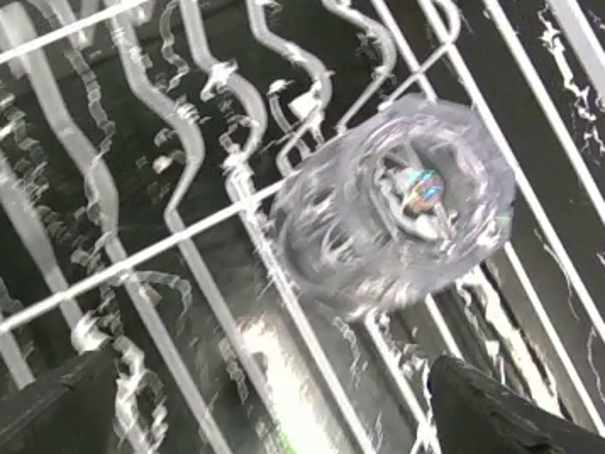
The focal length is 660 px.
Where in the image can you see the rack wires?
[597, 63]

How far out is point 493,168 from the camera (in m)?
0.24

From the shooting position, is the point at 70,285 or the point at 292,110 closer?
the point at 70,285

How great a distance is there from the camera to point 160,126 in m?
0.33

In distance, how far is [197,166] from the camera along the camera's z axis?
33.3 cm

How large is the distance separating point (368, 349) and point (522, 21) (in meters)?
0.20

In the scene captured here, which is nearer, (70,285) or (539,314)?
(70,285)

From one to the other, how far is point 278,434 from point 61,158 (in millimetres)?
171

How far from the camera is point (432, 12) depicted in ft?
1.21

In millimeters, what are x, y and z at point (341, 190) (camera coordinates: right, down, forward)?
(13, -12, 230)

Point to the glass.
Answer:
(397, 202)

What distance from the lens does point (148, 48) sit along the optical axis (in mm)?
339

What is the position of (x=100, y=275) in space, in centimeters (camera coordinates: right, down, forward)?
(-9.4, 2.3, 30.3)

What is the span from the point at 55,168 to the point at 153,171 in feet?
0.15

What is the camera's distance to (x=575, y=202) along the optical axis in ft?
1.19

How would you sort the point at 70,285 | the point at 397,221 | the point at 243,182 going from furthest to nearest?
1. the point at 243,182
2. the point at 70,285
3. the point at 397,221

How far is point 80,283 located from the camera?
301 millimetres

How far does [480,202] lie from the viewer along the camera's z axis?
234 millimetres

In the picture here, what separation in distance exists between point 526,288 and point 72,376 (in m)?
0.28
